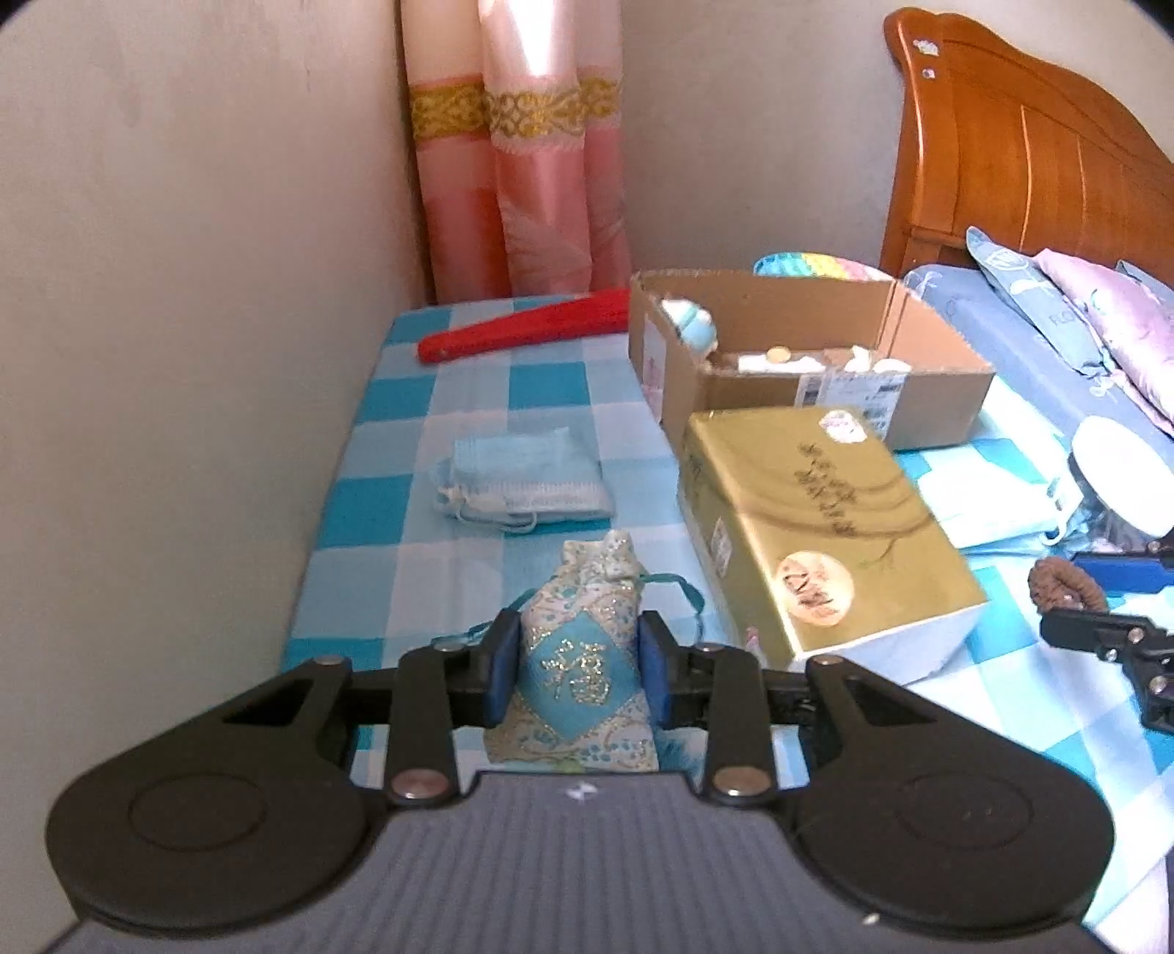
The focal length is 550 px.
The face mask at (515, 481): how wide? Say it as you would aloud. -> five centimetres
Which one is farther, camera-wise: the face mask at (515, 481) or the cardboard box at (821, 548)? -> the face mask
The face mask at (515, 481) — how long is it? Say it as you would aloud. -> nine centimetres
